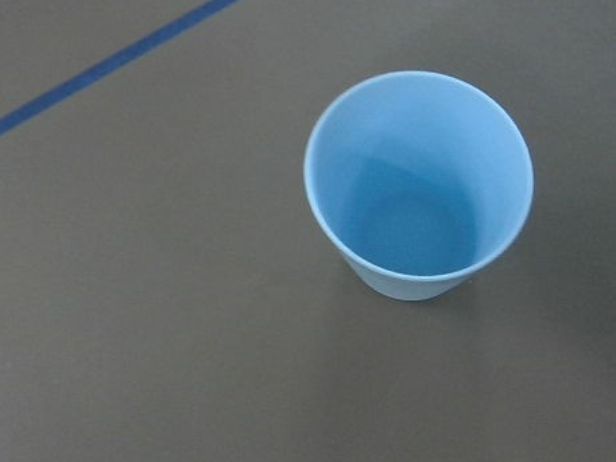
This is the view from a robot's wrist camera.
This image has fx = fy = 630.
Can you measure the spot at pixel (316, 271) to the spot at pixel (352, 85)? Give it in millimeters.
Answer:
Somewhere around 99 mm.
Can you measure the spot at pixel (189, 33) to the spot at pixel (90, 11)? Give it in millimeters.
Answer:
Somewhere around 62 mm.
Can you measure the spot at pixel (120, 23) to the spot at pixel (379, 3)? Give it in millimeters.
Answer:
Somewhere around 144 mm.
Please identify which of the spot at pixel (189, 33) and the spot at pixel (283, 360) is nearest the camera.
Answer:
That would be the spot at pixel (283, 360).
